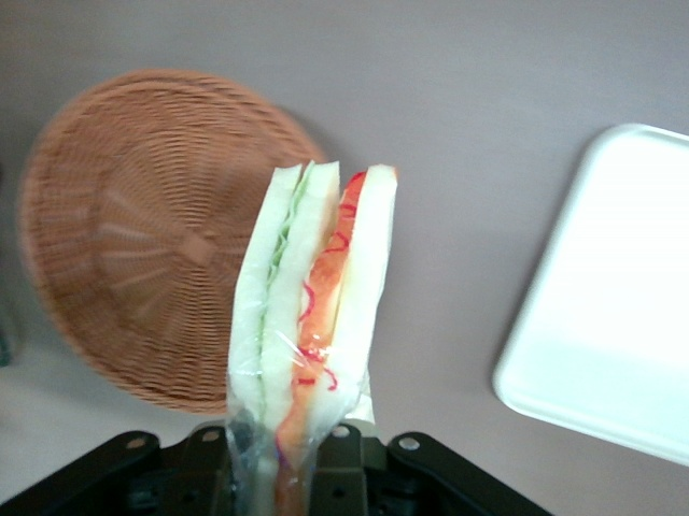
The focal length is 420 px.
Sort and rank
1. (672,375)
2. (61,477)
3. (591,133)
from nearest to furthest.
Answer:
1. (61,477)
2. (591,133)
3. (672,375)

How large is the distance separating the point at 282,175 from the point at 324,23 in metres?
0.249

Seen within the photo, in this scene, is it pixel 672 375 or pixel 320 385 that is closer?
pixel 320 385

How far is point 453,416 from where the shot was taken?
41.4cm

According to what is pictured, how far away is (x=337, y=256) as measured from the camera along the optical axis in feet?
0.421

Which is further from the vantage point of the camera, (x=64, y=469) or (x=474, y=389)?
(x=474, y=389)

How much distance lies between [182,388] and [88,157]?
22.6 cm

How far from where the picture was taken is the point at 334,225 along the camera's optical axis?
137 millimetres

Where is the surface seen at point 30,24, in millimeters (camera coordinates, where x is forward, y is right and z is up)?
(369, -280, 212)

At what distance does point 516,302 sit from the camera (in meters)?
0.376

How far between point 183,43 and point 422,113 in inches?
8.38

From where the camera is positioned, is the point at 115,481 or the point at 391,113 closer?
the point at 115,481

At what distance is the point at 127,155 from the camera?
0.374 meters

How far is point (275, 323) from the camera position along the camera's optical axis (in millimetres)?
122

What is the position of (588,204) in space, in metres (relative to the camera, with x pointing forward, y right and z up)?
(0.344, 0.199, 0.049)

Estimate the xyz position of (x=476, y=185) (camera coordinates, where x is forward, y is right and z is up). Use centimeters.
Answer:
(35.4, 10.9, 6.7)

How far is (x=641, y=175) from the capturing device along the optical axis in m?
0.333

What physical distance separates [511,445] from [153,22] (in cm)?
51.3

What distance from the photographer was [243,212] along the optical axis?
14.59 inches

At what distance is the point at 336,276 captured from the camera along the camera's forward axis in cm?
12.6

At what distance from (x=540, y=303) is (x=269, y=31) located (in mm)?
330

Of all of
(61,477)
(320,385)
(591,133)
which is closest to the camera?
(61,477)

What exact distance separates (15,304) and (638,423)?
2.108 ft
